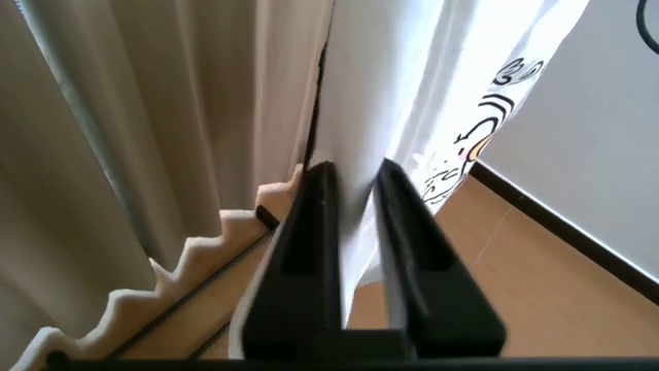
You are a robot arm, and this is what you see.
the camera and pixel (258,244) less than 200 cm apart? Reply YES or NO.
YES
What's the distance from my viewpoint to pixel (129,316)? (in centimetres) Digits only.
103.5
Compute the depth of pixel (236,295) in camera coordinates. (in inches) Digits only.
44.9
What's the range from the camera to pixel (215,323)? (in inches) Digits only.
42.4
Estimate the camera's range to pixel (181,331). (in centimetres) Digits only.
104.2
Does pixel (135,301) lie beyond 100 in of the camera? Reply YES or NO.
NO
